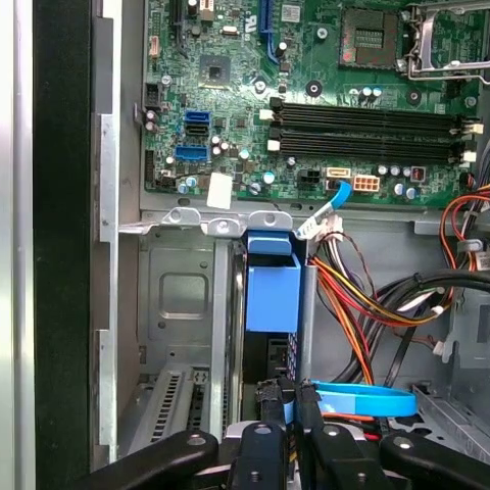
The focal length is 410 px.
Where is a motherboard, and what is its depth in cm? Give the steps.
Position in the image: (289, 97)
Edge pixels: (143, 94), (476, 105)
Apparent size = √((476 - 143)² + (105 - 94)²) = 333 px
Real size ≈ 24.5 cm
Distance = focal length · real size / apparent size = 410 · 24.5 / 333 = 30.2 cm
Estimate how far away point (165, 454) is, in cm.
10.2
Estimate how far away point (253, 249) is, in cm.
15.4
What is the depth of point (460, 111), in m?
0.30
